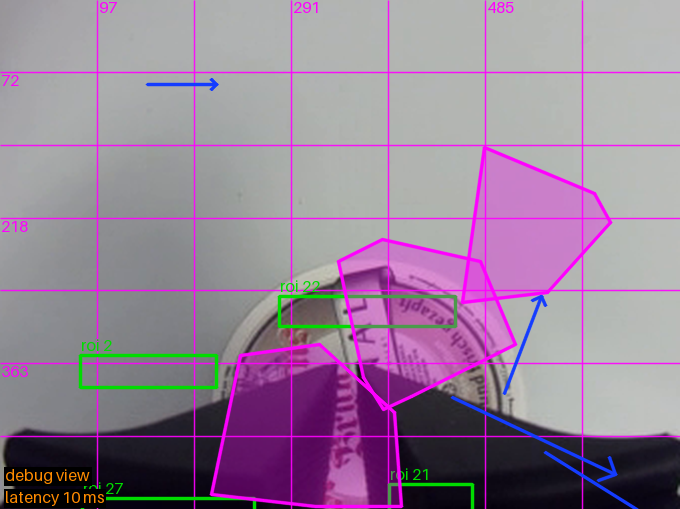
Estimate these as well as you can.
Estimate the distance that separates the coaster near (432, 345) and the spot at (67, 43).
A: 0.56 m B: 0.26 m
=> B
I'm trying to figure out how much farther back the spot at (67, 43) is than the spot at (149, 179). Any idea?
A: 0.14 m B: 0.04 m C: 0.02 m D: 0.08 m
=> B
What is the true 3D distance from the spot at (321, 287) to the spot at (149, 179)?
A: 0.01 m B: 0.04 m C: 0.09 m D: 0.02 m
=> C
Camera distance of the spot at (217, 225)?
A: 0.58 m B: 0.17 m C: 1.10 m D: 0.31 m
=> B
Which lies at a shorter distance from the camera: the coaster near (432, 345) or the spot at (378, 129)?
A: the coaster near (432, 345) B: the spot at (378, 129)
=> A
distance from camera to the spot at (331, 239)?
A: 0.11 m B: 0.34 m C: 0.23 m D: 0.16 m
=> D
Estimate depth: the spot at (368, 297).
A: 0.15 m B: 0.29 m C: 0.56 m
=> A
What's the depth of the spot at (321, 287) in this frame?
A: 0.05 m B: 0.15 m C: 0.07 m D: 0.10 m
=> B
